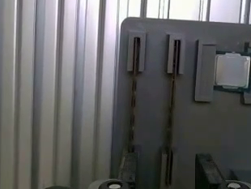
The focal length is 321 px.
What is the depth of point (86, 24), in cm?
30.9
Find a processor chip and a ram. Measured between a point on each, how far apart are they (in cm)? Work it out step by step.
Processor chip: at (235, 71), depth ≈ 29.9 cm
Ram: at (171, 110), depth ≈ 30.6 cm
Offset in the image plane ≈ 6.9 cm
Depth offset = 30.6 − 29.9 = 0.7 cm
Distance = √(offset in the image plane² + depth offset²) = √(6.9² + 0.7²) = 6.9 cm
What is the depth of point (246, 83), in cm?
29.9
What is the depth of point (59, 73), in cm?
31.3
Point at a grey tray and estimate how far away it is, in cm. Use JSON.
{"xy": [233, 138], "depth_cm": 31.4}
